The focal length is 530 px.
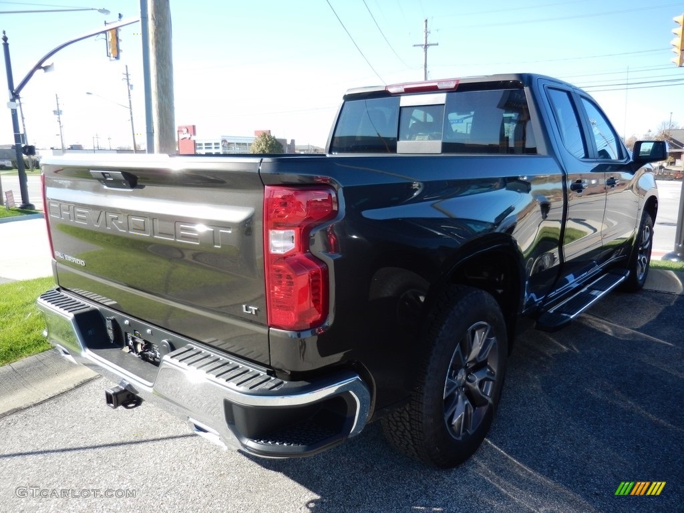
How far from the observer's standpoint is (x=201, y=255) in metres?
2.07

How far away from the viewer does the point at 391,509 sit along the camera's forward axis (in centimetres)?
238

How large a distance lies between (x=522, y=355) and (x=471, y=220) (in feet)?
6.70

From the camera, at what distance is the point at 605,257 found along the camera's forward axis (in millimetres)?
4609

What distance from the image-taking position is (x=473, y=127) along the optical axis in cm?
369

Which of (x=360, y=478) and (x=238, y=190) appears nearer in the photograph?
(x=238, y=190)

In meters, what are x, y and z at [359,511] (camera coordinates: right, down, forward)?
(0.08, 1.14, 2.37)

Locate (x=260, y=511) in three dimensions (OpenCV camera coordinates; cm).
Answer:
(-37, 114, 238)

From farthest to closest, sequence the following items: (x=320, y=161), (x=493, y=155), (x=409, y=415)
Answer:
(x=493, y=155), (x=409, y=415), (x=320, y=161)

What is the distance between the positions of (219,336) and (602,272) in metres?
3.92

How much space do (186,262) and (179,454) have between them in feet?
4.18

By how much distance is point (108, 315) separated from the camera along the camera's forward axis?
105 inches

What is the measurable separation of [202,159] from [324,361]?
2.95ft

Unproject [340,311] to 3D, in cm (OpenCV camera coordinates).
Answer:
(-1, 20, 191)

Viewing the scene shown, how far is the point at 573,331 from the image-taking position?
4.65 meters

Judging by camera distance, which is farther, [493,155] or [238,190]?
[493,155]

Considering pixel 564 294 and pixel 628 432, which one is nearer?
pixel 628 432

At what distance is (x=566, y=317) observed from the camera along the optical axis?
3443mm

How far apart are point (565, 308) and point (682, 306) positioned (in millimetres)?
2561

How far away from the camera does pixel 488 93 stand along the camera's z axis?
3623mm

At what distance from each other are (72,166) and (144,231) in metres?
0.68

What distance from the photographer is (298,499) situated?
2463 mm

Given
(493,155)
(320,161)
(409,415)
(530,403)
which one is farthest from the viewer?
(530,403)
